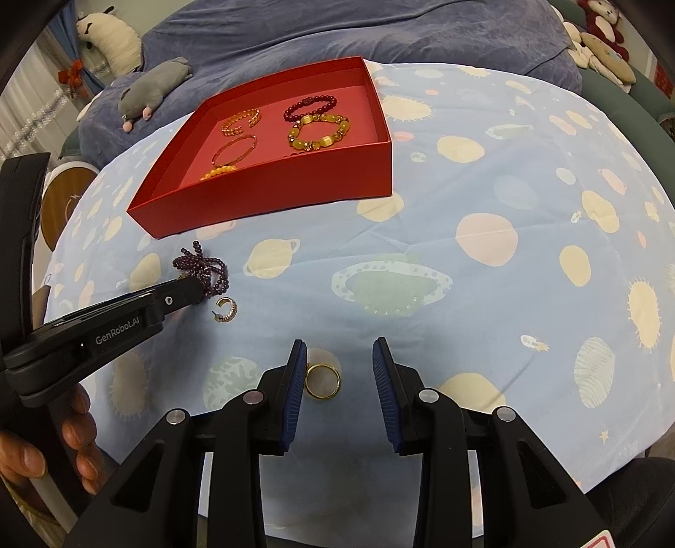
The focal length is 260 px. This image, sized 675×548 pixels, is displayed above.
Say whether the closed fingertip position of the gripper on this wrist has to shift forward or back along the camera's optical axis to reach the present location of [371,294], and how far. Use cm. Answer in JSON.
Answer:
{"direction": "forward", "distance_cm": 2.9}

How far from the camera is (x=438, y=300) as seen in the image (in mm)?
148

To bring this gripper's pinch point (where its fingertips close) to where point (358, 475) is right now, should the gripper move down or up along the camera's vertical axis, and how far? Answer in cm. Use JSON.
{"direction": "down", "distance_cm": 6.6}

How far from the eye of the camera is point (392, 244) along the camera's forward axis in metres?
0.170

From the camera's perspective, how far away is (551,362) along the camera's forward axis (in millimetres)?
114

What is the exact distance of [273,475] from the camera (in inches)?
4.67

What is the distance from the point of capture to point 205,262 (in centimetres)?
18.7

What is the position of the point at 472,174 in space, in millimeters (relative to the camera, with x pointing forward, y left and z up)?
(186, -112, 92)

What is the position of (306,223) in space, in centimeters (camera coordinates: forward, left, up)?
(19.2, 2.4, 4.5)

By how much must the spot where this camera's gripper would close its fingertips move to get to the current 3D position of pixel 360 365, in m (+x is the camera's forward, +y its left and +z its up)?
(0.011, -0.011, -0.009)

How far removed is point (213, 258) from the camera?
7.43 inches

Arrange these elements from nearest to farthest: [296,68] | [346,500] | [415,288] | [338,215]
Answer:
1. [346,500]
2. [415,288]
3. [338,215]
4. [296,68]

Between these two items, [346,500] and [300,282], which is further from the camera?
[300,282]

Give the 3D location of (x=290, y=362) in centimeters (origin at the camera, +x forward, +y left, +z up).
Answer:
(10.1, 2.0, -3.2)

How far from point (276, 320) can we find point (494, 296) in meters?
0.138

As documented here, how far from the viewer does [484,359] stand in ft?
0.417

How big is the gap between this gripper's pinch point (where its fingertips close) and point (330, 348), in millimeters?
20

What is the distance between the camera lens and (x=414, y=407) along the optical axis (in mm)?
75

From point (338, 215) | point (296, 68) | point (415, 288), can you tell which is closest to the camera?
point (415, 288)

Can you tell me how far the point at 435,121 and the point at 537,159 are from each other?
117mm

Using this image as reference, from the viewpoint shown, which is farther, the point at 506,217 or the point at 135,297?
the point at 506,217

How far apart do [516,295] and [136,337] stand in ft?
0.740

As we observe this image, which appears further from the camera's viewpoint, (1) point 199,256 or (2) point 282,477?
(1) point 199,256

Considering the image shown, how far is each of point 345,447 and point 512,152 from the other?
0.926ft

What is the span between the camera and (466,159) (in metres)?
0.195

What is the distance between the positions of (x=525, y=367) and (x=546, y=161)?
209mm

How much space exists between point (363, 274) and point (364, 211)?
5.2 centimetres
